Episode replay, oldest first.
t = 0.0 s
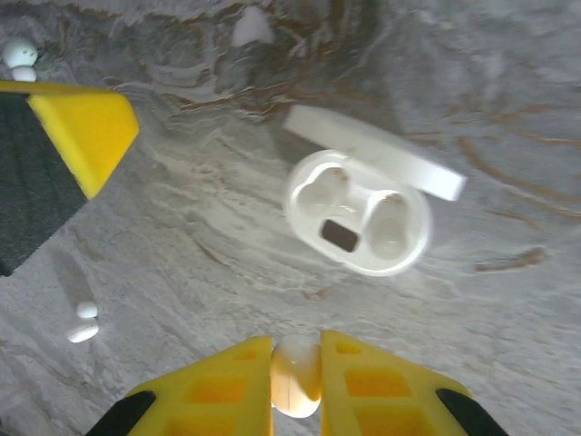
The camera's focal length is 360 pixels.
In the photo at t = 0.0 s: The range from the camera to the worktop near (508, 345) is 13.4 cm.
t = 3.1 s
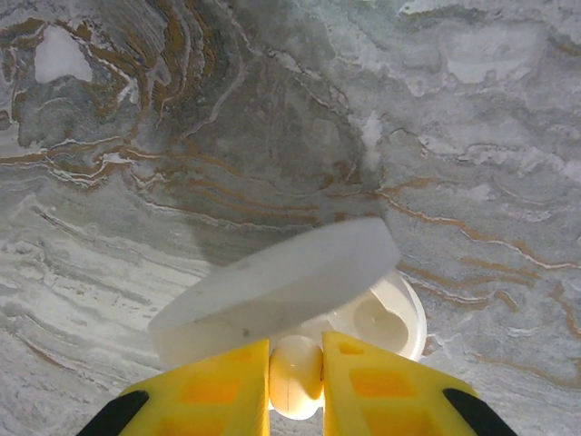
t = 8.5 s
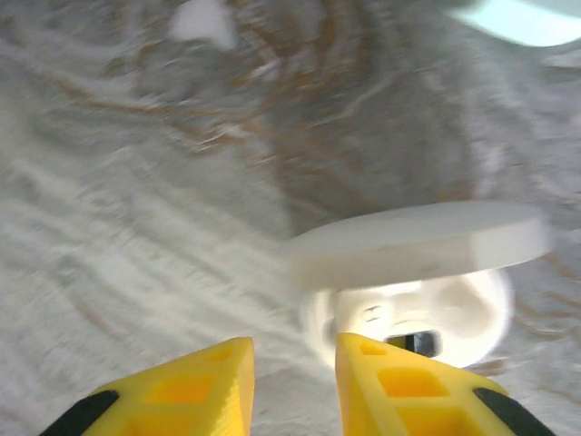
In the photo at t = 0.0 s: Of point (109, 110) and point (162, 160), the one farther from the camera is point (162, 160).
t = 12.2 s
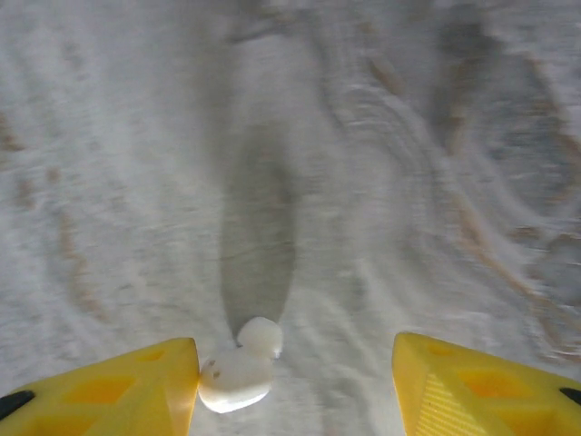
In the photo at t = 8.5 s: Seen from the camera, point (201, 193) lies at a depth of 12.3 cm.
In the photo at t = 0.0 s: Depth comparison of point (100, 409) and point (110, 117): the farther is point (100, 409).
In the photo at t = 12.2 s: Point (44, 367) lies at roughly 10.7 cm from the camera.
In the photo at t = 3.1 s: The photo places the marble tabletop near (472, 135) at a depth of 10.0 cm.
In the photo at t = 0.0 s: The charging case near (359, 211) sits 13.6 cm from the camera.
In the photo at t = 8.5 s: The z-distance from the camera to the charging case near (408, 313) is 10.5 cm.
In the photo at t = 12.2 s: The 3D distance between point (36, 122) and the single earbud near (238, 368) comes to 8.8 cm.
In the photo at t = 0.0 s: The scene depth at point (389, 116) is 14.4 cm.
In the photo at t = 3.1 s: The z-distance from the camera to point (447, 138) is 10.1 cm.
